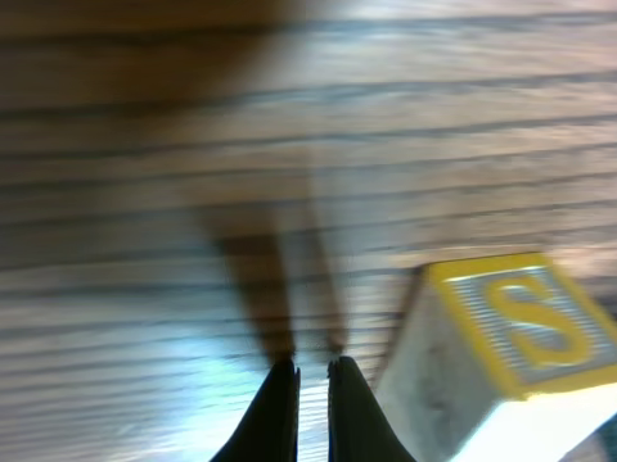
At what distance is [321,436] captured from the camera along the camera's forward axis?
12.8cm

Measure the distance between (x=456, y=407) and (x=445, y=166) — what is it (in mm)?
42

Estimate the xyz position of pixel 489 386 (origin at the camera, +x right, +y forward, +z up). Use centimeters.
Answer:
(2.8, 6.5, -2.4)

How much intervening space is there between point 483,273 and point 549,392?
0.03 meters

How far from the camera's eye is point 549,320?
74mm

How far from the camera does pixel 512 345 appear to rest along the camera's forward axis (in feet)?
0.23

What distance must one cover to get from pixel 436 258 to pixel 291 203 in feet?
0.11

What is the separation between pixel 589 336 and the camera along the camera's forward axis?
0.235 ft

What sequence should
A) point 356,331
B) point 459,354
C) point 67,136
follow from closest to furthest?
point 67,136 → point 459,354 → point 356,331

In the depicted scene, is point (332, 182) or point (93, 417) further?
point (93, 417)

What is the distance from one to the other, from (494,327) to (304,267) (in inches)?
1.36

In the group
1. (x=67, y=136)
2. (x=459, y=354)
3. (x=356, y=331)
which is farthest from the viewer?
(x=356, y=331)

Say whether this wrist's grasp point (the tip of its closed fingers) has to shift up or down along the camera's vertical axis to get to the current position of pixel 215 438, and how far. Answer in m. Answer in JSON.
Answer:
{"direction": "down", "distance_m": 0.022}

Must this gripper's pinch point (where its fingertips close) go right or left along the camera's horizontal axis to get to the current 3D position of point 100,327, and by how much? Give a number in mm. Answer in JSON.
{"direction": "left", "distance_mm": 36}

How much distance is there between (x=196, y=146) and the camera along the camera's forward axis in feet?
0.18

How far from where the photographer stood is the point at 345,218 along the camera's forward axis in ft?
0.23

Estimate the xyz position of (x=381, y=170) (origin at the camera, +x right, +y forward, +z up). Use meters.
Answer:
(0.011, 0.064, 0.009)

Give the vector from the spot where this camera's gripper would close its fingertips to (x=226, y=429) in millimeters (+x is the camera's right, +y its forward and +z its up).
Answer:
(-21, 15, -19)

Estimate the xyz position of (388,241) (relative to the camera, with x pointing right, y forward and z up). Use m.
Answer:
(0.015, 0.075, -0.002)

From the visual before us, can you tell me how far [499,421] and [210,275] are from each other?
0.171 ft

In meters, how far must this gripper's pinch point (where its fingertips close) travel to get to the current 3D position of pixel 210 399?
0.02

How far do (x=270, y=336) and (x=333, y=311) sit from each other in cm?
1.4

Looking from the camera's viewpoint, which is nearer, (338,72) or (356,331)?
(338,72)

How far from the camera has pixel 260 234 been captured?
6.7cm

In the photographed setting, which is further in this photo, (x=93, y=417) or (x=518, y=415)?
(x=93, y=417)

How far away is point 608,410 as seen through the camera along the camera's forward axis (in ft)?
0.23

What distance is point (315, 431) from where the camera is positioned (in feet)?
0.41
